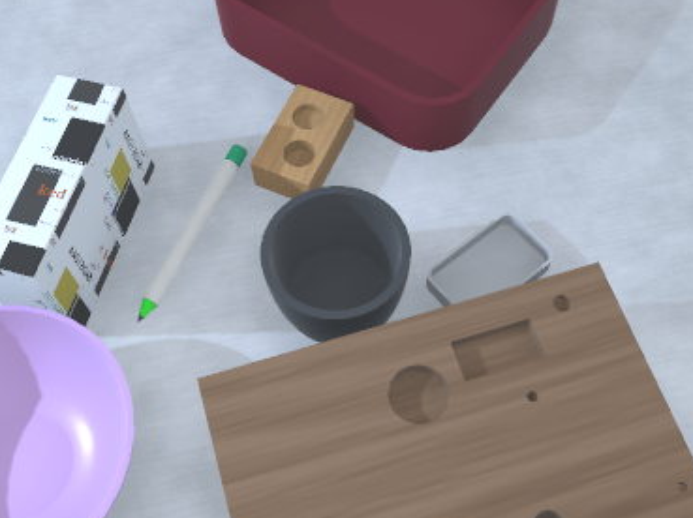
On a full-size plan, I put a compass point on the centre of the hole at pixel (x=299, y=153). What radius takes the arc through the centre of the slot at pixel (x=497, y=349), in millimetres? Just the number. 173
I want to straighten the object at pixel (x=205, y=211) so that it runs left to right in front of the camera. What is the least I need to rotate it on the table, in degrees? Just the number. 66
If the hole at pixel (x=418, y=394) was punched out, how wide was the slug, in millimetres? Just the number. 30
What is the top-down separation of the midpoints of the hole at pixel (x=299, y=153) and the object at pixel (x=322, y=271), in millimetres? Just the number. 85
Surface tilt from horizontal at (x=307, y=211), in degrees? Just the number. 86
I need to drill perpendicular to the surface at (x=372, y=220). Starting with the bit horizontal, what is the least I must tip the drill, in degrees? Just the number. 4
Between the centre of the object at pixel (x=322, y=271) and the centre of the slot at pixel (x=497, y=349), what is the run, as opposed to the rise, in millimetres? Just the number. 98
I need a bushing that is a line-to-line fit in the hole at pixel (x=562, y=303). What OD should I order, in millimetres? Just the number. 9
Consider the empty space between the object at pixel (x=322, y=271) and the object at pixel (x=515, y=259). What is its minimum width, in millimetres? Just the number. 15
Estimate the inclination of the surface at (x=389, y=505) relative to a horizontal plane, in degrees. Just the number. 0
